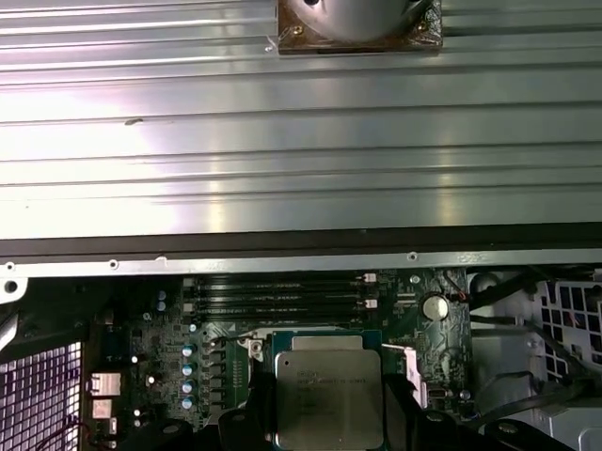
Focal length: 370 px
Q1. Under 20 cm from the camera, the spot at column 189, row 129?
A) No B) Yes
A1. A

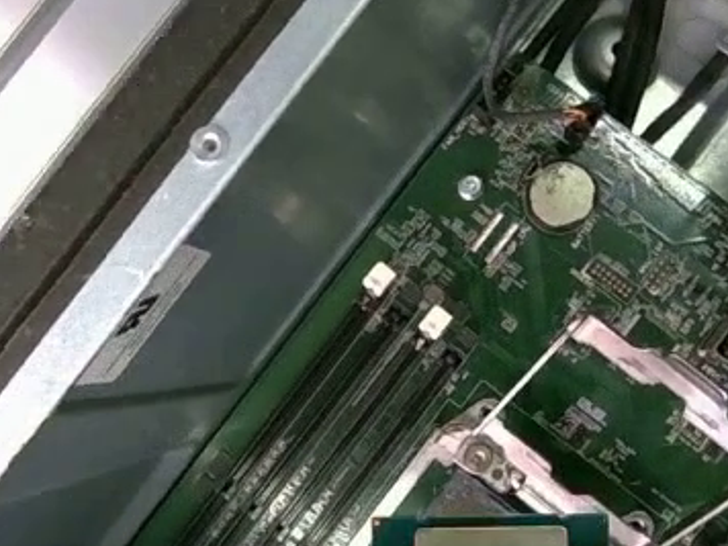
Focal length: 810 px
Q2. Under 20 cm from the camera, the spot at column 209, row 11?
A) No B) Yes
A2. B

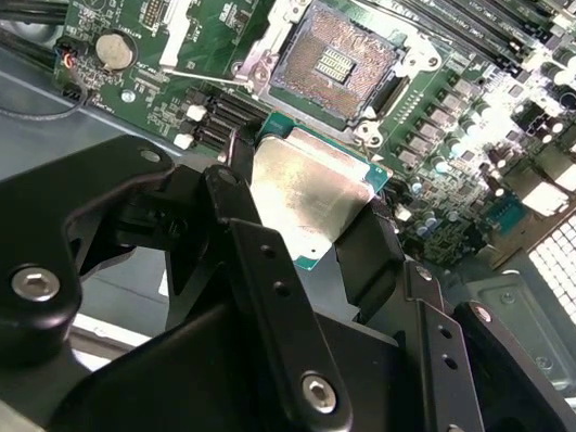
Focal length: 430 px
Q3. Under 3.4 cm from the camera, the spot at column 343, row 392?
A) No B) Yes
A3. A

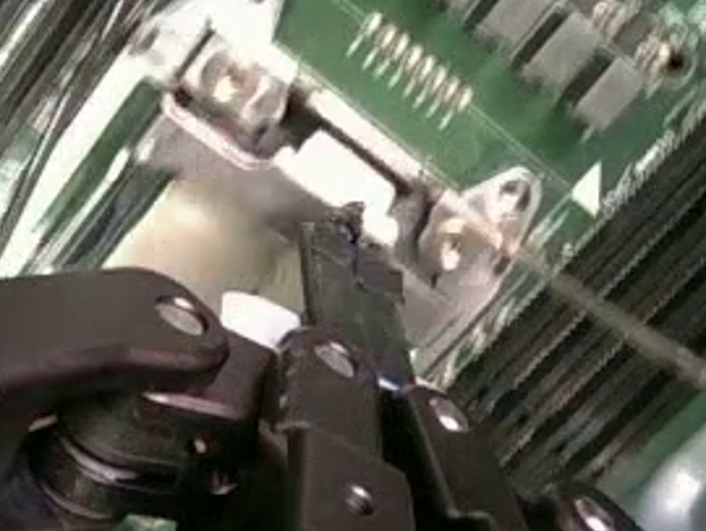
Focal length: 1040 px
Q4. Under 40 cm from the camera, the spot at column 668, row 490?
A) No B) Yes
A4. B

